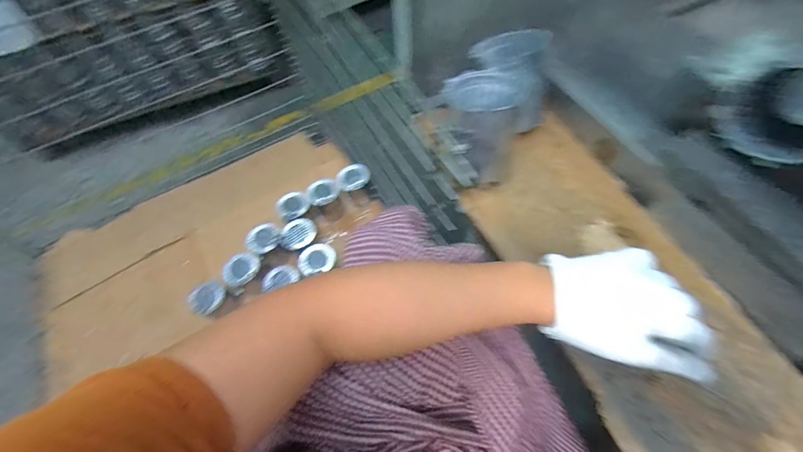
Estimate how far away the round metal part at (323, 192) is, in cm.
99.7
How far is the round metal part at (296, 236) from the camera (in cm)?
94.9
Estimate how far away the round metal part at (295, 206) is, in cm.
98.4
